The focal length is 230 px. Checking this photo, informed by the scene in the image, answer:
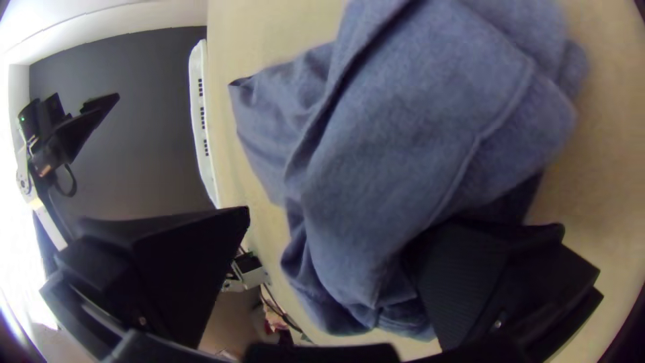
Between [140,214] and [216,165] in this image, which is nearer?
[216,165]

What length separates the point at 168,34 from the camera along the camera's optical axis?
1.068 m

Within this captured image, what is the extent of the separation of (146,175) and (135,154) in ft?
0.494

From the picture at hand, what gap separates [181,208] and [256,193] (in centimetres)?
130.0

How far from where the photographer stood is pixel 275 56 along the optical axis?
0.777 ft

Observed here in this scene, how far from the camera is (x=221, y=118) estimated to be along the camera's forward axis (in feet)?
1.558

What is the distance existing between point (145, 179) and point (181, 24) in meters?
1.008

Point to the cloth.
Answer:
(416,135)

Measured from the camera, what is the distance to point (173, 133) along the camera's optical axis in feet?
4.000

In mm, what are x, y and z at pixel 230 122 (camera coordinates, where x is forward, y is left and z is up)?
(416, 177, 61)

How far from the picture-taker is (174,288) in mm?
49

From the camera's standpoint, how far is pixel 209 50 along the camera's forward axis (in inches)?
19.38

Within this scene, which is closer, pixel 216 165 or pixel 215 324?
pixel 216 165

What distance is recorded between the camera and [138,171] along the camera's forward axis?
1.106 metres

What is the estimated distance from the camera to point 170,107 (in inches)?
46.48

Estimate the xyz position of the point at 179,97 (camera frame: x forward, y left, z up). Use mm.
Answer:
(1202, 893, 353)

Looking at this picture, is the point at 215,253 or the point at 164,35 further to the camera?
the point at 164,35

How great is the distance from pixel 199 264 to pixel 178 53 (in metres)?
1.532
